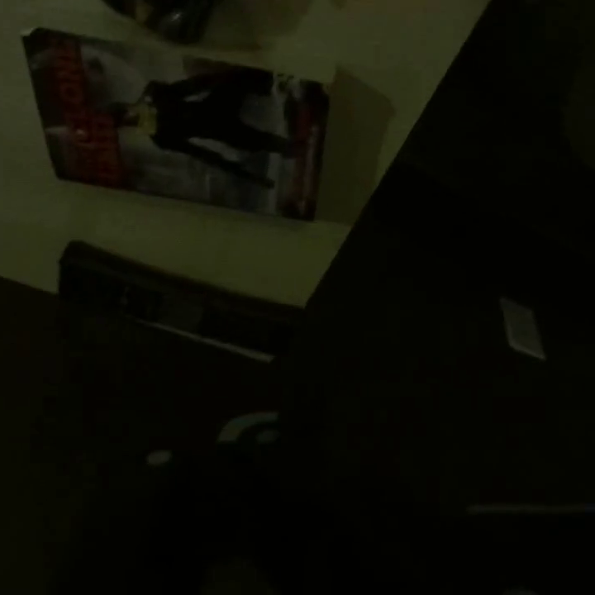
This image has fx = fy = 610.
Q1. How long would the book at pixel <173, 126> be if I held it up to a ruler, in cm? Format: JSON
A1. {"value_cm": 17.2}

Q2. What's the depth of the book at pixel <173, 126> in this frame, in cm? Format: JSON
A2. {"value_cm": 37.6}

